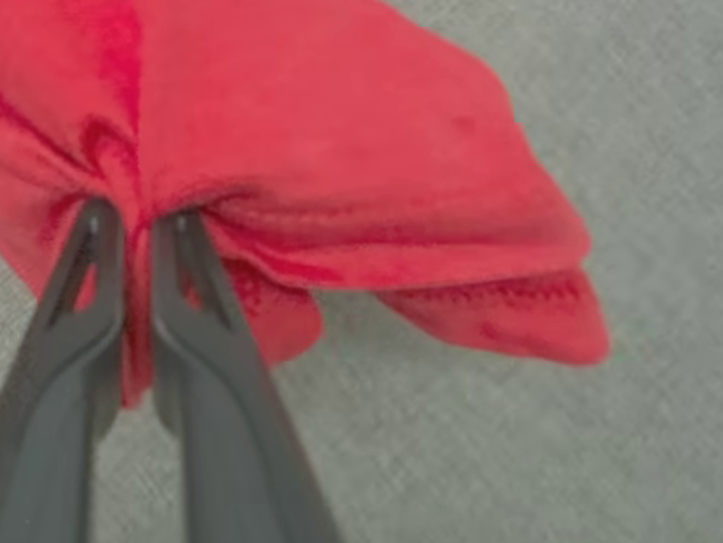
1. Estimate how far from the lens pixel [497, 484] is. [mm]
227
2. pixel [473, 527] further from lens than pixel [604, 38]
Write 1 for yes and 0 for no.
0
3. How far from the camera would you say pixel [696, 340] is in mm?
261
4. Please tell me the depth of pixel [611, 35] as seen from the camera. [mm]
271
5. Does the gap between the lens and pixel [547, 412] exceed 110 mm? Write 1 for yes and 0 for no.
1
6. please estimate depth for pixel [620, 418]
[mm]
245
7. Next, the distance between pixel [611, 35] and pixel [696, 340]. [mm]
101
